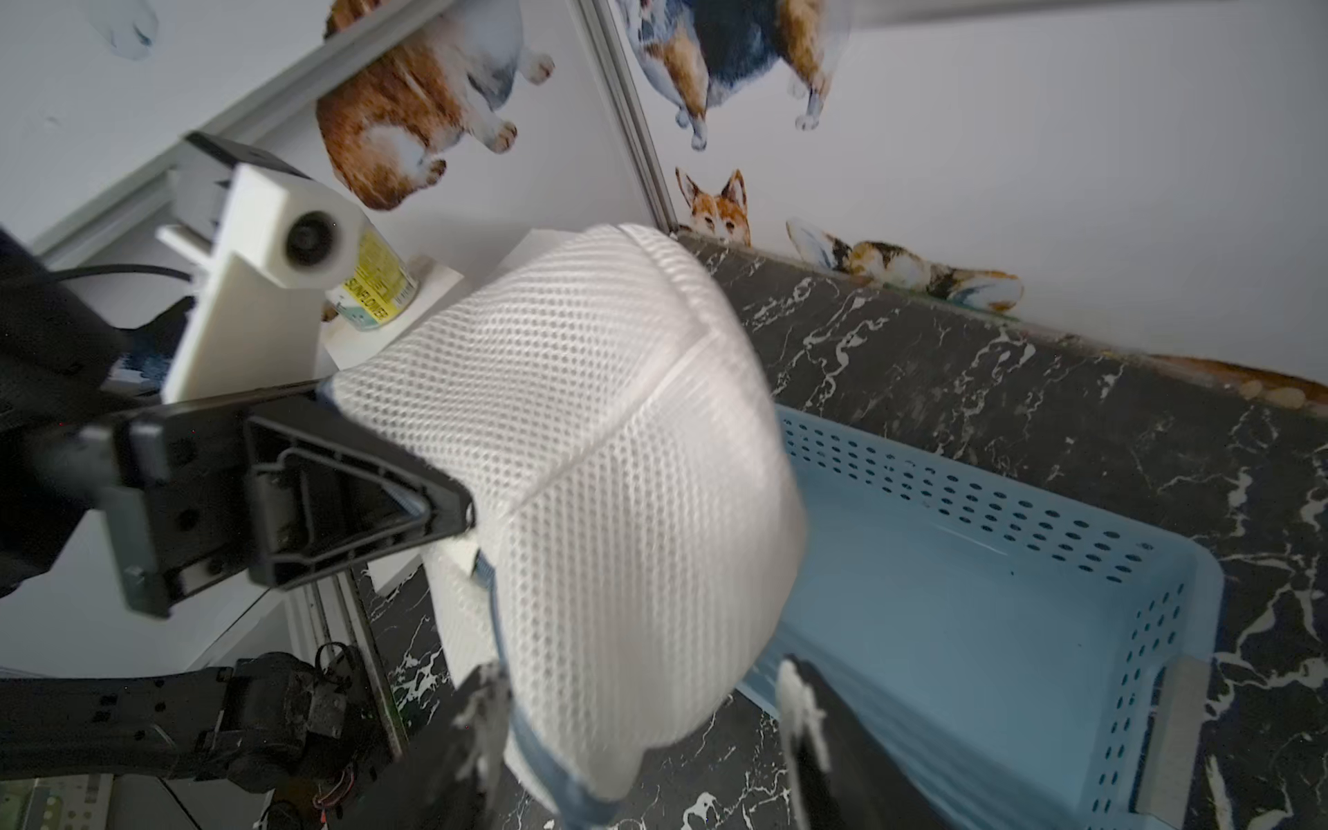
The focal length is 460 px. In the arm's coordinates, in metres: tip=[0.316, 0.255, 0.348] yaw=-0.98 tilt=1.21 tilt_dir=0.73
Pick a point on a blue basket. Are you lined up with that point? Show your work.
Blue basket: pixel (993, 612)
Going straight down, the gripper lands at: (807, 813)
Error right in the image ≈ 0.162 m
Error up in the image ≈ 0.110 m
Image right, in the arm's axes = (cos(yaw), sin(yaw)) = (cos(-0.98), sin(-0.98)) = (0.557, -0.830)
Image up, in the arm's axes = (-sin(yaw), cos(yaw)) = (0.830, 0.557)
Move = error right × image right + error up × image up = 0.162 × (0.557, -0.830) + 0.110 × (0.830, 0.557) = (0.182, -0.073) m
New position = tip + move = (0.316, 0.255) + (0.182, -0.073) = (0.498, 0.182) m
Length of the move = √(0.182² + (-0.073)²) = 0.196 m
Lined up (within 0.02 m)? 0.196 ≥ 0.02, so no
